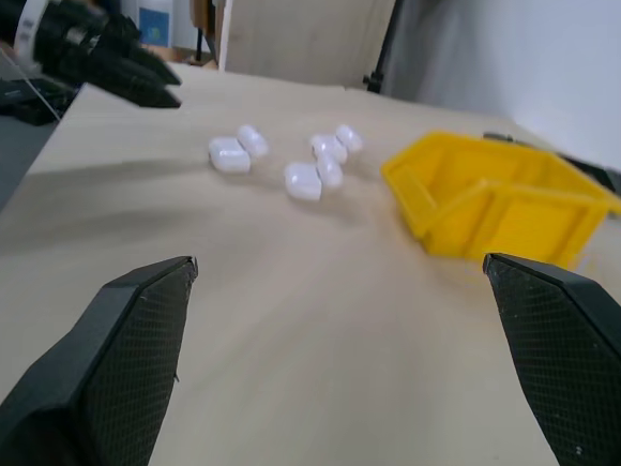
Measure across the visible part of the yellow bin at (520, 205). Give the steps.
Actual size ≈ 18.8 cm
Endpoints: (388, 185), (603, 219)
Size in the image = √((603 - 388)² + (219 - 185)²) = 218 px
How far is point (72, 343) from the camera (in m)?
0.062
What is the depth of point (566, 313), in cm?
7.2
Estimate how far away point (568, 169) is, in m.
0.432
